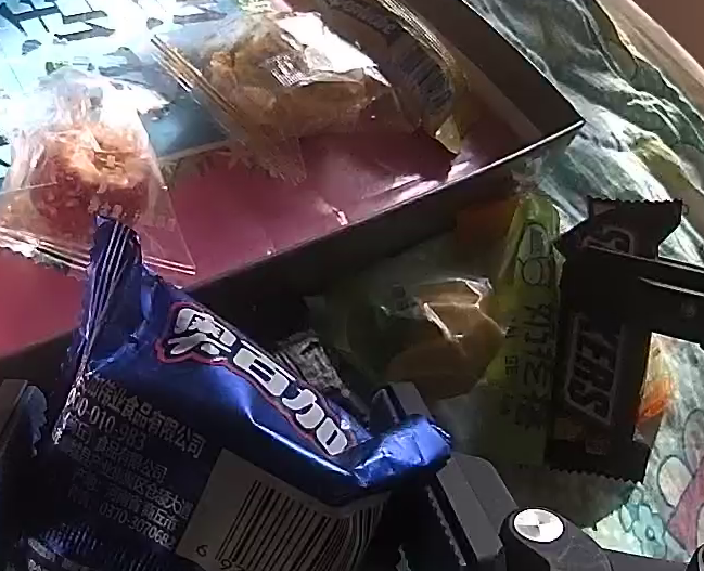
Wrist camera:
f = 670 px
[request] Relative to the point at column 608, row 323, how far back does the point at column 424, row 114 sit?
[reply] Roughly 5.7 cm.
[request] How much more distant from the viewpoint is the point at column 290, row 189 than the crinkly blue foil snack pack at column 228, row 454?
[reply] 12.3 cm more distance.
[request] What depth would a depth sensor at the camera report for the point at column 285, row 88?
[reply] Estimated at 19.8 cm.
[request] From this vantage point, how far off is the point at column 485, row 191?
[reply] Looks like 21.7 cm.
